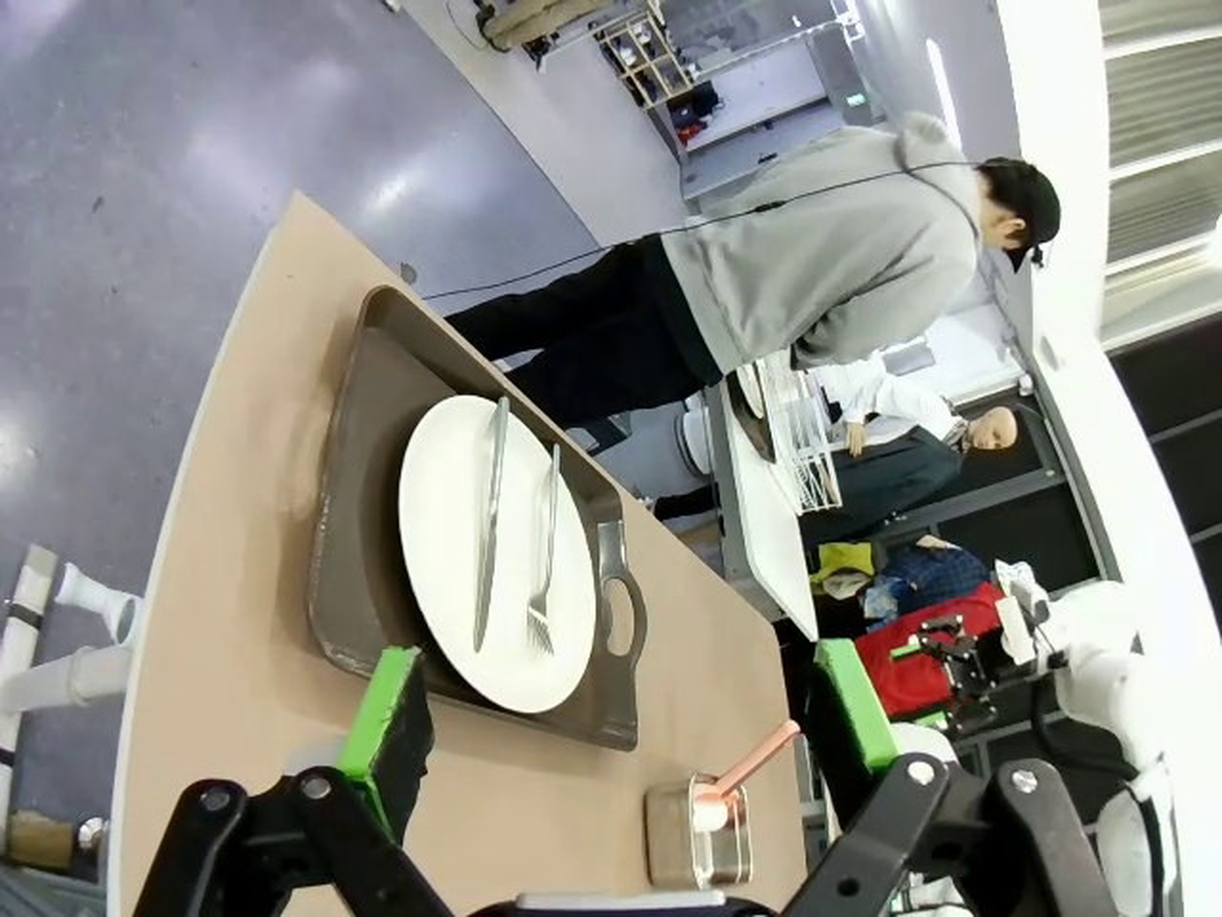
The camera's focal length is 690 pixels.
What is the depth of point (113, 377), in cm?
103.1
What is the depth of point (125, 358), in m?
1.064
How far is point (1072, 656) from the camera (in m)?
0.694
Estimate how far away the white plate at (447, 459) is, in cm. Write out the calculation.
True span ≈ 25.1 cm
Edges: (457, 396), (536, 711)
Span in the image = √((536 − 457)² + (711 − 396)²) = 325 px
Distance from the camera = focal length × true span ÷ span in the image = 690 × 25.1 ÷ 325 = 53.3 cm
